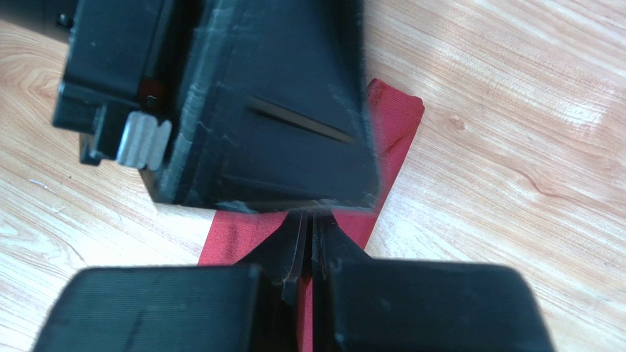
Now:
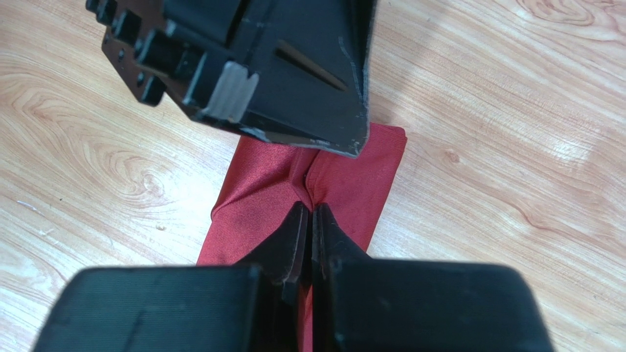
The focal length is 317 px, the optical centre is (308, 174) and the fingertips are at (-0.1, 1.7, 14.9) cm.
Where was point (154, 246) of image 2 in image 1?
[161, 221]
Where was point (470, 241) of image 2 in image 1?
[475, 210]
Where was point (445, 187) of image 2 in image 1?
[450, 155]
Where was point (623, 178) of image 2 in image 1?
out of view
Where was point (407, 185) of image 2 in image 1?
[411, 154]
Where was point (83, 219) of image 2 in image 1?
[92, 196]
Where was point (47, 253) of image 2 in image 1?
[60, 229]
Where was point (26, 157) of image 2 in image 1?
[35, 136]
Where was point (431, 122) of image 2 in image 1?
[435, 89]
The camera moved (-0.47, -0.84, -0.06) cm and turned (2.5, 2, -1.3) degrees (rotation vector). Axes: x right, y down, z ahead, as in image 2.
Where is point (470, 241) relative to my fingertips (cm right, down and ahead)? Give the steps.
Match in image 1: (475, 210)
Lens distortion: small
With the camera's turn undone = (475, 210) rotated by (-2.5, -2, 1.3) degrees = (461, 227)
Disparity in y = 227 − 241 = -14 px
Pixels from centre = 227 − 174 = 53 px
Depth = (focal length × move down − pixels from centre × move ahead) / disparity = (317 × (-0.84) − 53 × (-0.06)) / (-14) = (-266.28 − (-3.18)) / (-14) = -263.1 / (-14) = 18.8 cm
Right of the camera = (x − centre x) × depth / focal length = (470 − 308) × 18.8 / 317 = 9.6 cm
Down from the camera = (y − centre y) × depth / focal length = (241 − 174) × 18.8 / 317 = 4.0 cm
Offset = (right, down, depth) − fingertips = (9.6, 4.0, 18.8) − (-0.1, 1.7, 14.9) = (9.7, 2.3, 3.9) cm
Between the fingers? no
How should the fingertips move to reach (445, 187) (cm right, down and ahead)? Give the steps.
Match in image 1: (450, 155)
Lens distortion: small
With the camera's turn undone = (450, 155) rotated by (-2.5, -2, 1.3) degrees = (437, 172)
Disparity in y = 172 − 187 = -15 px
Pixels from centre = 172 − 174 = -2 px
Depth = (focal length × move down − pixels from centre × move ahead) / disparity = (317 × (-0.84) − (-2) × (-0.06)) / (-15) = (-266.28 − 0.12) / (-15) = -266.4 / (-15) = 17.8 cm
Right of the camera = (x − centre x) × depth / focal length = (445 − 308) × 17.8 / 317 = 7.7 cm
Down from the camera = (y − centre y) × depth / focal length = (187 − 174) × 17.8 / 317 = 0.7 cm
Offset = (right, down, depth) − fingertips = (7.7, 0.7, 17.8) − (-0.1, 1.7, 14.9) = (7.8, -1.0, 2.9) cm
Between the fingers? no
